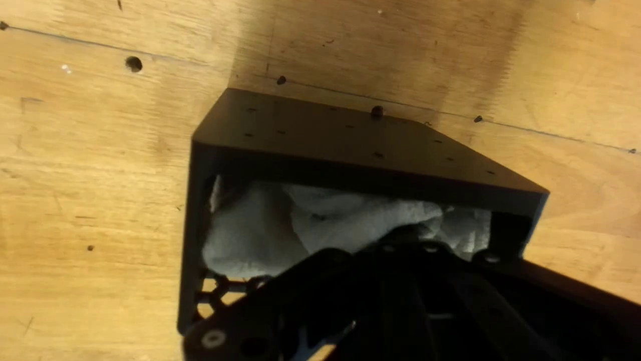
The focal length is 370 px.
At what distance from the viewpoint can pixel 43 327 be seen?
279mm

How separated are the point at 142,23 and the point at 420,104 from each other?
185 millimetres

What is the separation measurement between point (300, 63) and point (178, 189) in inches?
4.76

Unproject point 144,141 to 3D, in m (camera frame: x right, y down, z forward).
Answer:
(-0.117, -0.027, 0.242)

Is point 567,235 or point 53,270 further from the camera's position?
point 567,235

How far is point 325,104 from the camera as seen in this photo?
251 mm

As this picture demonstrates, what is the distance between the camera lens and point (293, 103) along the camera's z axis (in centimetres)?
23.3

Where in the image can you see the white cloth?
(345, 220)

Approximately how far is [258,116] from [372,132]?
6.0 cm

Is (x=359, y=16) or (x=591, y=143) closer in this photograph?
(x=359, y=16)

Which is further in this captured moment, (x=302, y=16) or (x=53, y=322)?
(x=53, y=322)

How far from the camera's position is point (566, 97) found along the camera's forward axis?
0.274 metres

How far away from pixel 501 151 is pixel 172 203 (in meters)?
0.248

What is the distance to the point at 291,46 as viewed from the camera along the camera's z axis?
234 mm

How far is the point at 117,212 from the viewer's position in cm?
25.6

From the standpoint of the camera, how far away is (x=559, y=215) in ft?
1.029

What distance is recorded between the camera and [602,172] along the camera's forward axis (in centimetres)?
30.4

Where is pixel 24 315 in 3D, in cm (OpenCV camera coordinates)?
(-22.1, 9.9, 27.4)
